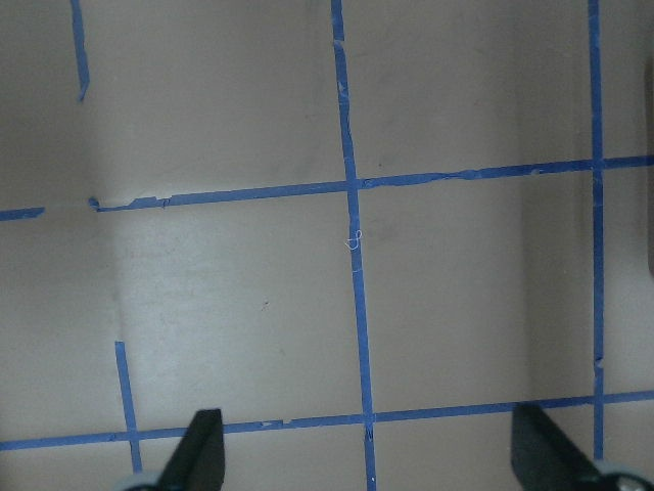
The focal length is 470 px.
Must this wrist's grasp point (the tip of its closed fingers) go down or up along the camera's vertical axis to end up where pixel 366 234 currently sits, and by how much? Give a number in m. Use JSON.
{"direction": "up", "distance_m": 0.070}

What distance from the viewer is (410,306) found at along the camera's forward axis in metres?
0.475

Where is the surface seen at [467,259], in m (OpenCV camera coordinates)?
(0.137, 0.012, 0.468)

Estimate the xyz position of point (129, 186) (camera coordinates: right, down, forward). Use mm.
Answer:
(-192, -58, 457)

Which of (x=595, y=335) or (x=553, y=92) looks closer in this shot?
(x=553, y=92)

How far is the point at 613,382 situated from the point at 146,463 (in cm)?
49.1

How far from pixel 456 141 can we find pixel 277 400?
1.028ft

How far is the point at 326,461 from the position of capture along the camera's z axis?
499 millimetres

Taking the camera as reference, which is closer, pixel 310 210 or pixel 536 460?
pixel 536 460

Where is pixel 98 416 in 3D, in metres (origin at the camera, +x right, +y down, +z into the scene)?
(-0.237, 0.175, 0.488)

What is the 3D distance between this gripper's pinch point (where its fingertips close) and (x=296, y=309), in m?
0.318

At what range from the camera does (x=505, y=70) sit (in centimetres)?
44.3

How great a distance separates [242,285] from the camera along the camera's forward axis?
18.56 inches

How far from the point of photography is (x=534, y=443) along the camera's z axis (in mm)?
129

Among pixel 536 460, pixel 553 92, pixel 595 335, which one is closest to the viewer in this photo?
pixel 536 460

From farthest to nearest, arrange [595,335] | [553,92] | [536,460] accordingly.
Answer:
[595,335] > [553,92] > [536,460]

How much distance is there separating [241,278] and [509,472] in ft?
1.140

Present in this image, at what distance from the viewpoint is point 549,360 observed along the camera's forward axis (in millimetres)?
483

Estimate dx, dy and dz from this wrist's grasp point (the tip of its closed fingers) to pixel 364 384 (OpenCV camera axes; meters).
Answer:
(0.025, 0.083, 0.326)

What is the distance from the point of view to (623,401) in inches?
19.26

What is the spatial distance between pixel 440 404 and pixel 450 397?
0.040 feet

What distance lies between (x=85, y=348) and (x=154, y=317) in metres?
0.078

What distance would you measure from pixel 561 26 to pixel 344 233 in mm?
278

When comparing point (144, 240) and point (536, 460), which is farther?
point (144, 240)

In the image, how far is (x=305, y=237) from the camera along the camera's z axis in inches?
18.31

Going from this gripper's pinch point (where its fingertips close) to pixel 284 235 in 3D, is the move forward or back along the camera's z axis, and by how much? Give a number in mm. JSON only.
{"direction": "forward", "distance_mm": 304}

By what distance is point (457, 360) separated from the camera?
0.483 m
